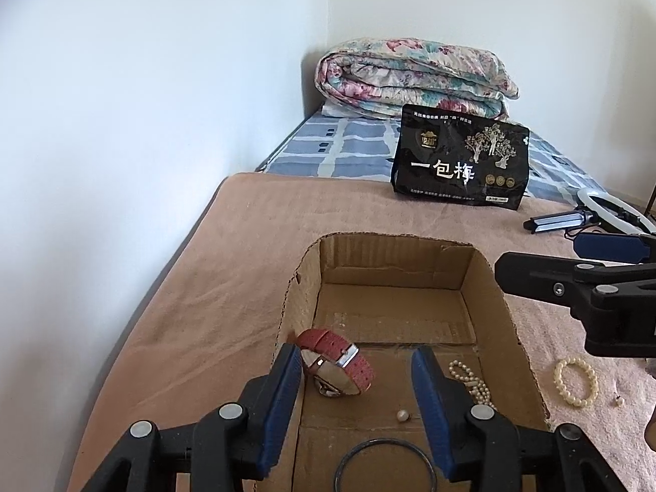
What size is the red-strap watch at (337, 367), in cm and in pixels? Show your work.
Real size ≈ 5.7 cm
Opposite edges: (313, 328), (354, 394)
Size in pixels = √((354 − 313)² + (394 − 328)²) = 78 px
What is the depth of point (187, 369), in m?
0.239
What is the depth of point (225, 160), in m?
0.493
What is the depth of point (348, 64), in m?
0.872
